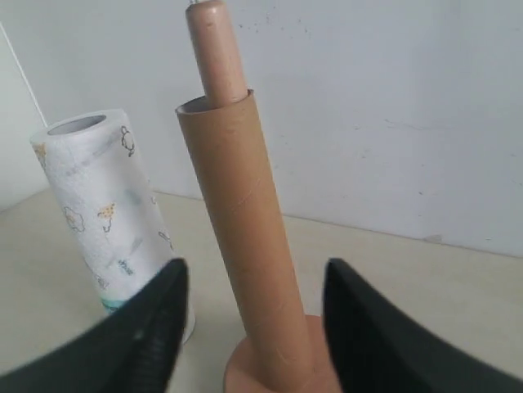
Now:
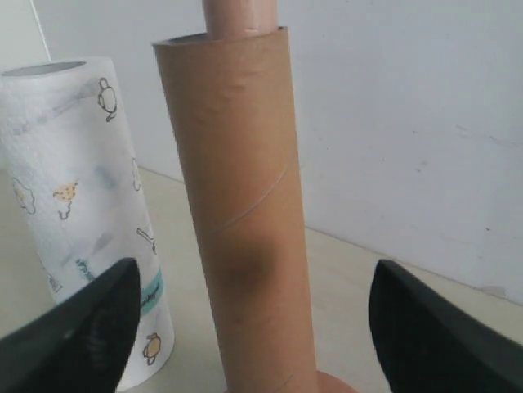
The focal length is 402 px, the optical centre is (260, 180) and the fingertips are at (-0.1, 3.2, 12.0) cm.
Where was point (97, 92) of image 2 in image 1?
[121, 137]
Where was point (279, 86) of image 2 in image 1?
[252, 126]
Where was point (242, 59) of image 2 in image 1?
[230, 116]
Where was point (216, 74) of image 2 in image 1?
[217, 126]
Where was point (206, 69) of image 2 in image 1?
[211, 124]
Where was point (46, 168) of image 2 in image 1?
[91, 196]
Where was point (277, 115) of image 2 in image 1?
[253, 142]
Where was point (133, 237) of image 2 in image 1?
[157, 238]
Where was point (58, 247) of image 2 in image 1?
[104, 254]
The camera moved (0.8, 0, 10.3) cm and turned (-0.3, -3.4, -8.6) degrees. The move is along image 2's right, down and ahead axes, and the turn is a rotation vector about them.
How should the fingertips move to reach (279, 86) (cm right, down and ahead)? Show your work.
Same point in image 1: (252, 126)
Lens distortion: small
Without the rotation = (252, 126) rotated by (0.3, 3.4, 8.6) degrees = (284, 125)
Parallax in y = 125 - 86 = 39 px
Pixels from centre = 125 - 180 = -55 px
Depth = (focal length * move down - pixels from centre * move ahead) / parallax = (402 * 0 - (-55) * 10.3) / 39 = (0 - (-566.5)) / 39 = 566.5 / 39 = 14.5 cm
Right of the camera = (x - centre x) * depth / focal length = (279 - 260) * 14.5 / 402 = 0.7 cm
Down from the camera = (y - centre y) * depth / focal length = (86 - 180) * 14.5 / 402 = -3.4 cm
Offset = (right, down, depth) - fingertips = (0.7, -3.4, 14.5) - (-0.1, 3.2, 12.0) = (0.8, -6.6, 2.5) cm
Between the fingers? no
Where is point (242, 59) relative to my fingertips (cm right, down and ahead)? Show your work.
Same point in image 1: (230, 116)
Lens distortion: small
Without the rotation = (230, 116) rotated by (0.3, 3.4, 8.6) degrees = (264, 112)
Parallax in y = 112 - 59 = 53 px
Pixels from centre = 112 - 180 = -68 px
Depth = (focal length * move down - pixels from centre * move ahead) / parallax = (402 * 0 - (-68) * 10.3) / 53 = (0 - (-700.4)) / 53 = 700.4 / 53 = 13.2 cm
Right of the camera = (x - centre x) * depth / focal length = (242 - 260) * 13.2 / 402 = -0.6 cm
Down from the camera = (y - centre y) * depth / focal length = (59 - 180) * 13.2 / 402 = -4.0 cm
Offset = (right, down, depth) - fingertips = (-0.6, -4.0, 13.2) - (-0.1, 3.2, 12.0) = (-0.5, -7.2, 1.2) cm
Between the fingers? no
